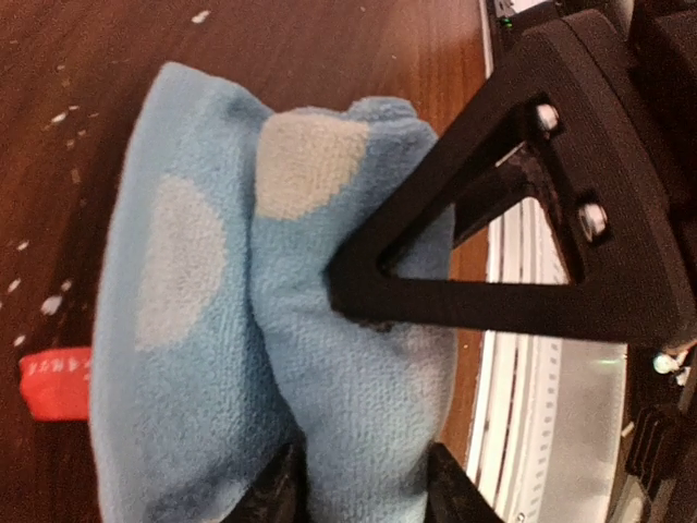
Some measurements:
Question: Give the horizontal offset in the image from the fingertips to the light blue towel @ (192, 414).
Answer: 4.3 centimetres left.

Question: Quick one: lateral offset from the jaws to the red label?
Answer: 7.4 centimetres left.

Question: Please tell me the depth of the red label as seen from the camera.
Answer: 6.5 centimetres.

